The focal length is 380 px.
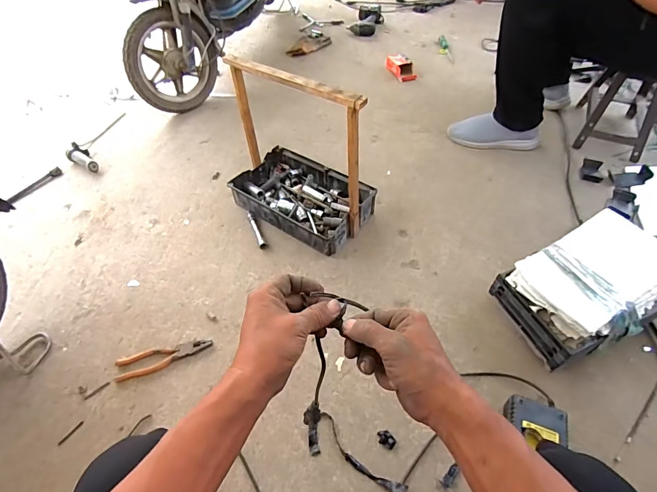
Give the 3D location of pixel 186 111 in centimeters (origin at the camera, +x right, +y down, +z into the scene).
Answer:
(-50.3, -47.8, 132.9)

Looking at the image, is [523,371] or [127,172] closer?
[523,371]

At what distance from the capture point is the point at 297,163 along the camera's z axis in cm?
109.1

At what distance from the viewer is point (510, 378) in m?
0.731

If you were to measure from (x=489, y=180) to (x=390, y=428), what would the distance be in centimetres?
71.1

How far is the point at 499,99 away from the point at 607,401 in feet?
2.557

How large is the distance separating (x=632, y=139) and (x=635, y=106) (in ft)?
0.560

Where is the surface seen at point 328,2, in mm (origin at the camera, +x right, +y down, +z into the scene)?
(1, -1185, 1824)

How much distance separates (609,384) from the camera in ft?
2.292

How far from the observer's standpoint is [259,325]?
0.353 m

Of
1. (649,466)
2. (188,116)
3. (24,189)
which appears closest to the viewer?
(649,466)

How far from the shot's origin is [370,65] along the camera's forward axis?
149.8 cm

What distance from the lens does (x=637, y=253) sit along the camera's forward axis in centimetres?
71.7

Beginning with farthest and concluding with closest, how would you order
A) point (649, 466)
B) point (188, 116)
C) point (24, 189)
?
point (188, 116)
point (24, 189)
point (649, 466)

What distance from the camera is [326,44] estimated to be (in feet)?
5.260

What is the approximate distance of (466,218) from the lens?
37.94 inches

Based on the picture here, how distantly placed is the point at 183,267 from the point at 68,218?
1.282ft

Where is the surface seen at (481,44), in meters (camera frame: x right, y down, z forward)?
(0.624, -0.821, 1.529)

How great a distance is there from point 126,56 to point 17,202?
1.726 feet

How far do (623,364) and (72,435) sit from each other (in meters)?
1.031

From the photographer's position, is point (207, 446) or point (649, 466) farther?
point (649, 466)

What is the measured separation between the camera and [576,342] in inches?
25.87

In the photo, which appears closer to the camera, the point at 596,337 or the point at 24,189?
the point at 596,337
